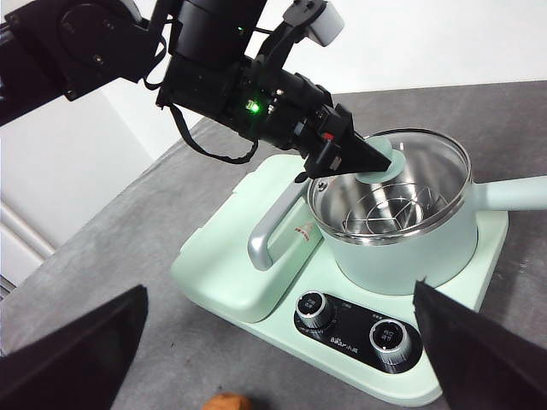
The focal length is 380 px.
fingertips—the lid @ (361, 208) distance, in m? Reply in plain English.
Close to 0.289m.

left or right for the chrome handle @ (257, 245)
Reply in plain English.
Should be left.

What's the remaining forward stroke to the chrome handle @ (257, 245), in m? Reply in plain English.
Roughly 0.284m ahead of the tips.

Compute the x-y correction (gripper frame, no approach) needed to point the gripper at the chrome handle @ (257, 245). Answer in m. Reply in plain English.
It's 0.026m to the left and 0.129m down.

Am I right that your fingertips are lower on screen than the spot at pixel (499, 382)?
No.

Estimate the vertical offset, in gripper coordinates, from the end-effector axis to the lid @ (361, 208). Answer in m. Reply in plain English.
Shift 0.077m down.

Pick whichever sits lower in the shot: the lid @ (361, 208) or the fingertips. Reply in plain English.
In the shot, the fingertips appear lower than the lid @ (361, 208).

